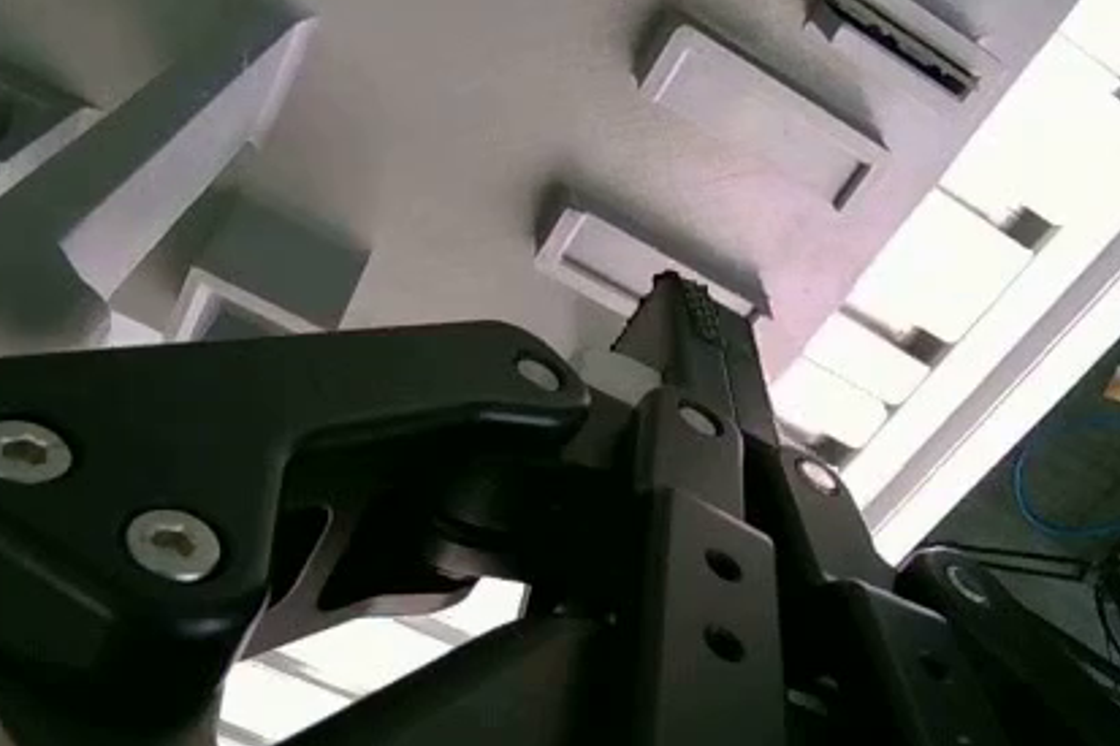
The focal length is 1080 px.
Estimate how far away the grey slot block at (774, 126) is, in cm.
24.5
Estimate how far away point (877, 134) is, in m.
0.25
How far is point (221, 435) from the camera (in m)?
0.09
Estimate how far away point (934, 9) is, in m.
0.23
